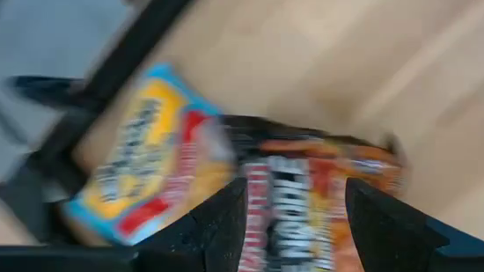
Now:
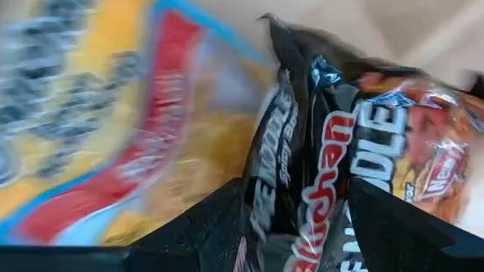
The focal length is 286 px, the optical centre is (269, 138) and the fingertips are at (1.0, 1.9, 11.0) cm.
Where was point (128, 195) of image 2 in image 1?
[168, 209]
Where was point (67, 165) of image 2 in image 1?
[140, 192]
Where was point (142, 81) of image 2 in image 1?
[176, 146]
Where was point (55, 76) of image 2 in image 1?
[140, 145]
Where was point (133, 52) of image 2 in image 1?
[173, 132]
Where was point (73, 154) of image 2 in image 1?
[144, 185]
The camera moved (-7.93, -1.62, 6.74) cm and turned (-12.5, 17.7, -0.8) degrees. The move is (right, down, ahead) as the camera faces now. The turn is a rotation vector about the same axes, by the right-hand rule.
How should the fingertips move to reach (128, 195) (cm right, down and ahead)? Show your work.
Same point in image 1: (168, 209)
Lens distortion: small
With the camera's turn undone = (168, 209) rotated by (12.5, -17.7, 0.8) degrees = (57, 149)
Parallax in x = 57 − 128 = -71 px
Pixels from centre = 57 − 269 = -212 px
Depth = (focal length × move right − pixels from centre × move ahead) ÷ parallax = (286 × (-7.93) − (-212) × 6.74) ÷ (-71) = (-2267.98 − (-1428.88)) ÷ (-71) = -839.1 ÷ (-71) = 11.8 cm
Right of the camera = (x − centre x) × depth ÷ focal length = (128 − 269) × 11.8 ÷ 286 = -5.8 cm
Down from the camera = (y − centre y) × depth ÷ focal length = (195 − 138) × 11.8 ÷ 286 = 2.4 cm
Offset = (right, down, depth) − fingertips = (-5.8, 2.4, 11.8) − (1.0, 1.9, 11.0) = (-6.8, 0.5, 0.8) cm
Between the fingers? no
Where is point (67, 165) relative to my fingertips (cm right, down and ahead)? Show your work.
Same point in image 1: (140, 192)
Lens distortion: small
With the camera's turn undone = (140, 192) rotated by (12.5, -17.7, 0.8) degrees = (15, 130)
Parallax in x = 15 − 67 = -52 px
Pixels from centre = 15 − 269 = -254 px
Depth = (focal length × move right − pixels from centre × move ahead) ÷ parallax = (286 × (-7.93) − (-254) × 6.74) ÷ (-52) = (-2267.98 − (-1711.96)) ÷ (-52) = -556.02 ÷ (-52) = 10.7 cm
Right of the camera = (x − centre x) × depth ÷ focal length = (67 − 269) × 10.7 ÷ 286 = -7.6 cm
Down from the camera = (y − centre y) × depth ÷ focal length = (165 − 138) × 10.7 ÷ 286 = 1.0 cm
Offset = (right, down, depth) − fingertips = (-7.6, 1.0, 10.7) − (1.0, 1.9, 11.0) = (-8.6, -0.9, -0.3) cm
Between the fingers? no
